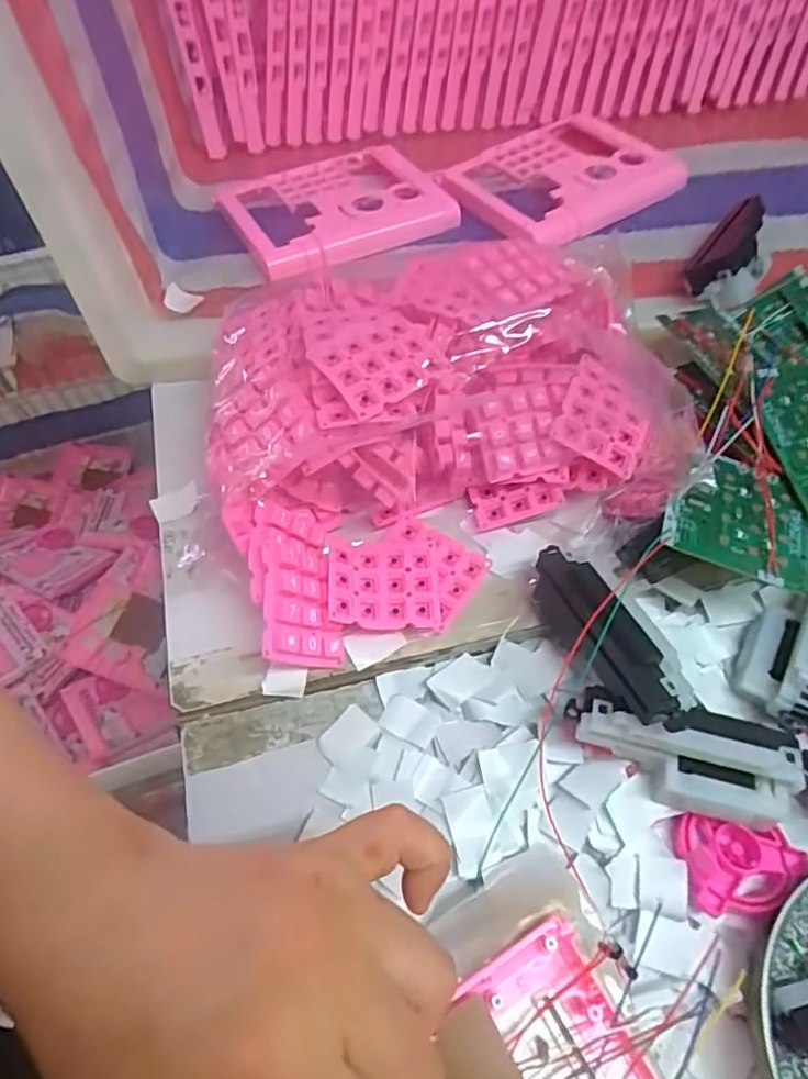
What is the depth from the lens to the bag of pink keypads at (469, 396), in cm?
36.7
